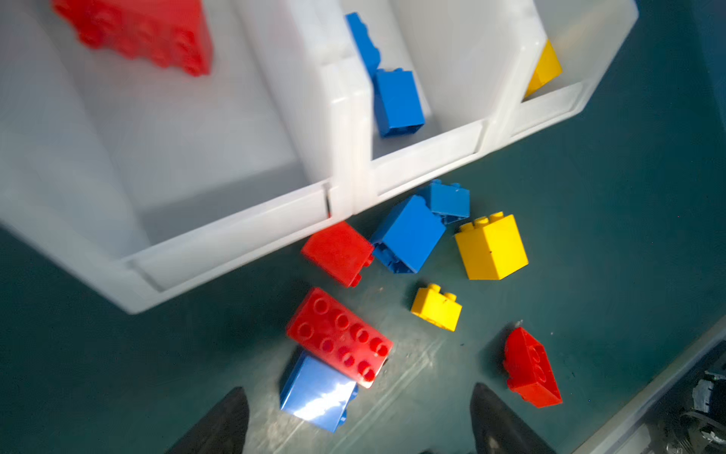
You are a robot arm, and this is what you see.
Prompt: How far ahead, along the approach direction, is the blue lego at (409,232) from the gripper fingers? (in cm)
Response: 9.0 cm.

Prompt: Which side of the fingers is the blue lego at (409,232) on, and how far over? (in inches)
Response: 1.4 in to the right.

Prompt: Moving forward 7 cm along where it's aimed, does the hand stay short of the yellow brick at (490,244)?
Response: Yep.

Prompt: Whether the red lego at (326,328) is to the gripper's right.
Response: Nope.

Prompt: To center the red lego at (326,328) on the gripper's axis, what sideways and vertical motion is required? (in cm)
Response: 1.8 cm to the left, 2.7 cm down.

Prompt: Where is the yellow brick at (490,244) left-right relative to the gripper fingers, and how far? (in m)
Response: 0.098 m to the right.

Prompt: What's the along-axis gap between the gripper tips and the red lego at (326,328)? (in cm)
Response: 5.9 cm.

